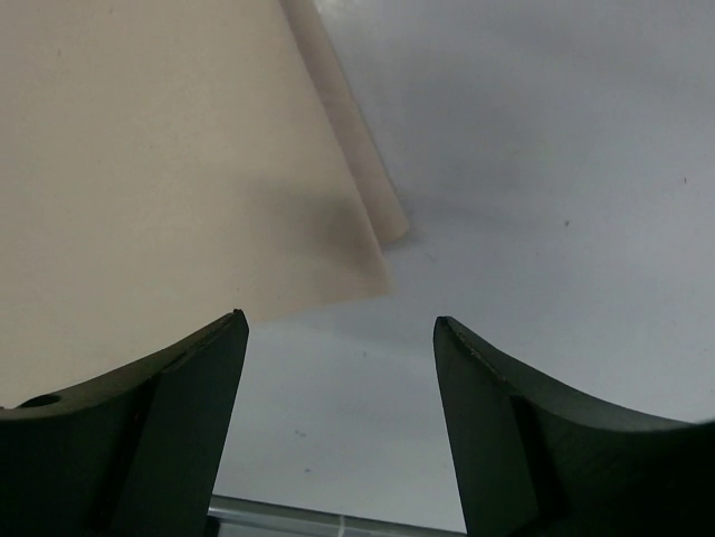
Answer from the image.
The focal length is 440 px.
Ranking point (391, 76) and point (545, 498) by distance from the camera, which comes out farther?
Point (391, 76).
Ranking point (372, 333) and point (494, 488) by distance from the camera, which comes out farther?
Point (372, 333).
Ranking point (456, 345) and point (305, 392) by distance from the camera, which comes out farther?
Point (305, 392).
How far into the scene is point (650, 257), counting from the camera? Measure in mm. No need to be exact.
252 mm.
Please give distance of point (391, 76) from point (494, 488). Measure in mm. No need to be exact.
178 mm.
